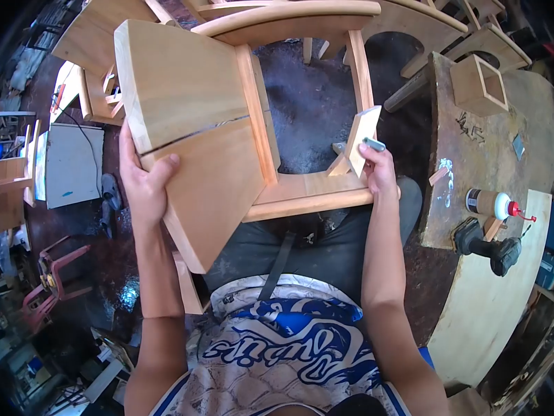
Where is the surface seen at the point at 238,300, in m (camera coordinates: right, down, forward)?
(-0.088, 0.209, 0.445)

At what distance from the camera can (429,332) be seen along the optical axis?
109.9 cm

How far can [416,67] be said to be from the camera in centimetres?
66.9

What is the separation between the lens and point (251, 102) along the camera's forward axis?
0.487 m

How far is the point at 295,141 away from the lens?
3.213 ft

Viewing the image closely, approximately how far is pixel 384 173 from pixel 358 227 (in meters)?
0.158

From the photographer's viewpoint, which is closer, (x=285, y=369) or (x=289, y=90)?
(x=285, y=369)

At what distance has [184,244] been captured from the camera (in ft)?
0.924

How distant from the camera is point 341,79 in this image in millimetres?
907

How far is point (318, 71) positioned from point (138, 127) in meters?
0.999

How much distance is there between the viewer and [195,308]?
3.119ft

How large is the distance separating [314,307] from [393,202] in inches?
10.41

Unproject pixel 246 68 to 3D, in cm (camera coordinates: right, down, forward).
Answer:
(-7.7, -34.7, 44.5)

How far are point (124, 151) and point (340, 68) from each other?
42.48 inches

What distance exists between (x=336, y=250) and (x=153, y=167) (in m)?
0.401

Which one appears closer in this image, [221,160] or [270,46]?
[221,160]

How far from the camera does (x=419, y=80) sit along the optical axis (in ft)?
1.721

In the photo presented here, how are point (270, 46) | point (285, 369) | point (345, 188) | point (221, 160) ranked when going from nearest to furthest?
point (285, 369)
point (221, 160)
point (345, 188)
point (270, 46)

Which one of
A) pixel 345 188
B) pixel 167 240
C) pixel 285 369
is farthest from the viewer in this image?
pixel 345 188

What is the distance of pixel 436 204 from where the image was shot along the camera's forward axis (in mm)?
456

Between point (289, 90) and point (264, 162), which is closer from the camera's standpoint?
point (264, 162)

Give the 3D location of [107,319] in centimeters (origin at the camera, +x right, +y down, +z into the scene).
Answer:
(-175.0, 110.2, 142.5)

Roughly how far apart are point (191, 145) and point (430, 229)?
1.930ft
